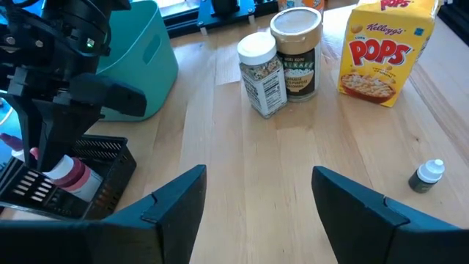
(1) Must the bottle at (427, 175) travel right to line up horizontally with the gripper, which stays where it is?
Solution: No
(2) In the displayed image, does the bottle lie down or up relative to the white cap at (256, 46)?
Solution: Down
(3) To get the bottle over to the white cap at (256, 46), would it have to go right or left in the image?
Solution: Left
